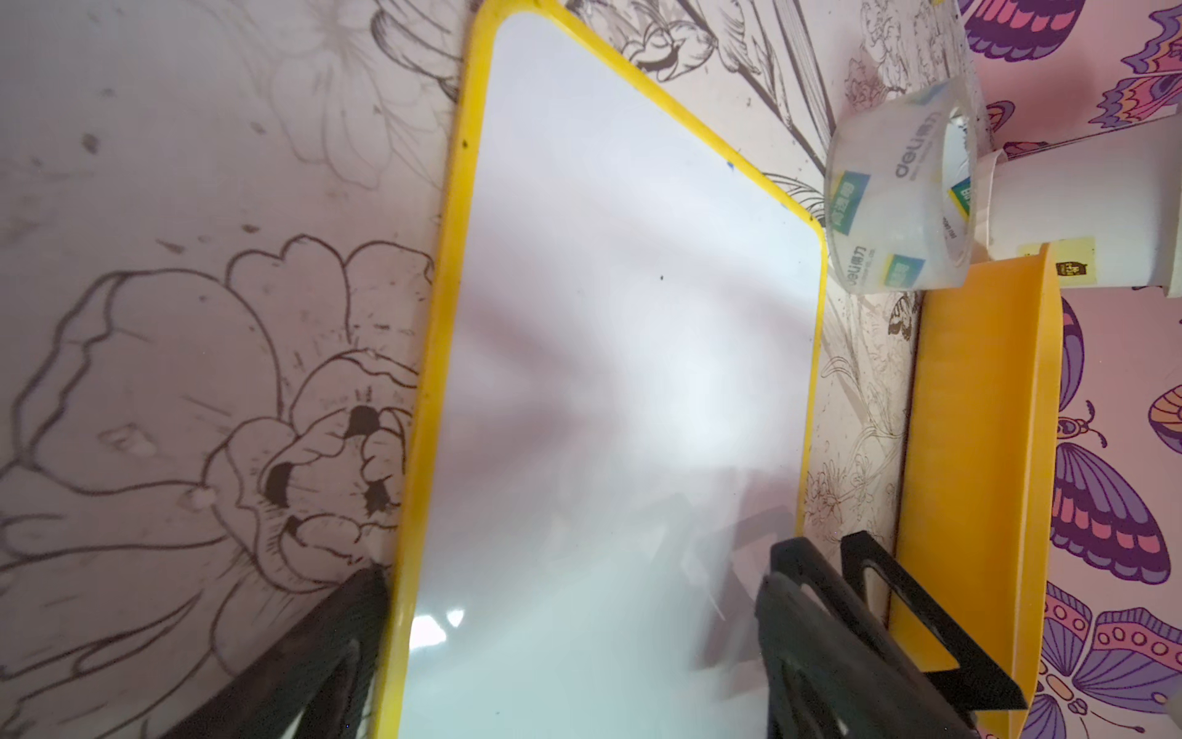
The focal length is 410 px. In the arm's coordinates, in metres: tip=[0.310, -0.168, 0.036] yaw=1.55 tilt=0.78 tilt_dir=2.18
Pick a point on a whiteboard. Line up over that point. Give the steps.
Whiteboard: pixel (609, 452)
Going straight down, the gripper lands at: (510, 549)
Gap right in the picture ≈ 0.038 m
Gap up in the picture ≈ 0.020 m
Picture right, in the arm's axes = (cos(yaw), sin(yaw)) = (cos(1.55), sin(1.55)) = (0.021, 1.000)
Picture up, in the arm's axes = (-sin(yaw), cos(yaw)) = (-1.000, 0.021)
Move = gap right * picture right + gap up * picture up = 0.038 * (0.021, 1.000) + 0.020 * (-1.000, 0.021) = (-0.019, 0.038) m
Target = tip + move = (0.310, -0.168) + (-0.019, 0.038) = (0.291, -0.130) m
Distance to move = sqrt((-0.019)^2 + 0.038^2) = 0.042 m
Lined up before the move (within 0.02 m)? 0.042 >= 0.02, so no
